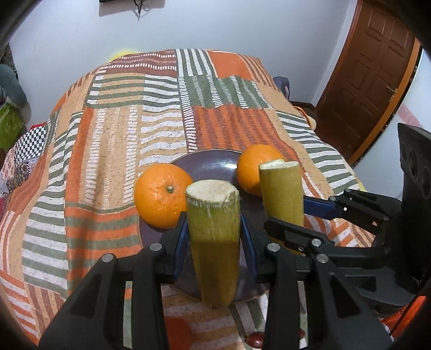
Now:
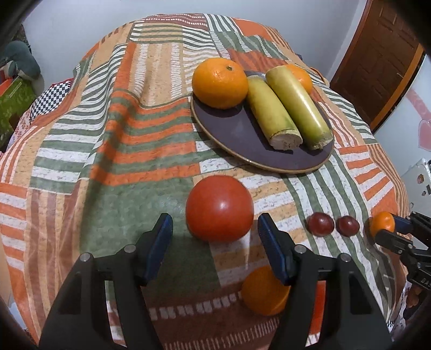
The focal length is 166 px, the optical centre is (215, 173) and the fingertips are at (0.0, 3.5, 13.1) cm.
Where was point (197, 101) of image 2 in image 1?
[142, 219]
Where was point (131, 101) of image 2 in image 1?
[83, 217]
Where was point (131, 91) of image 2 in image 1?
[82, 202]
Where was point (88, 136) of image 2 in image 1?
[58, 242]
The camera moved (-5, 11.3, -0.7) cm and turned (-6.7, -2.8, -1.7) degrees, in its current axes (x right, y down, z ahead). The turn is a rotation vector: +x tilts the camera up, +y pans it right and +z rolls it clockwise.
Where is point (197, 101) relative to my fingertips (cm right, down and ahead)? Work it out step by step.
Match in image 1: (142, 219)
Lens distortion: too large to triangulate
Depth by eye ≈ 18.2 cm
Right of the camera ≈ -2.1 cm
Down from the camera ≈ -8.5 cm
Offset = (right, down, depth) − fingertips = (-2.1, -8.5, 18.2) − (0.0, 3.5, 13.1) = (-2.1, -12.0, 5.1) cm
Between the fingers? no
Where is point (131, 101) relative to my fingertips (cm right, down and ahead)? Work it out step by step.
Match in image 1: (83, 217)
Lens distortion: too large to triangulate
Depth by eye ≈ 16.3 cm
Right of the camera ≈ -9.9 cm
Down from the camera ≈ -8.5 cm
Offset = (right, down, depth) − fingertips = (-9.9, -8.5, 16.3) − (0.0, 3.5, 13.1) = (-9.9, -12.0, 3.2) cm
Between the fingers? no
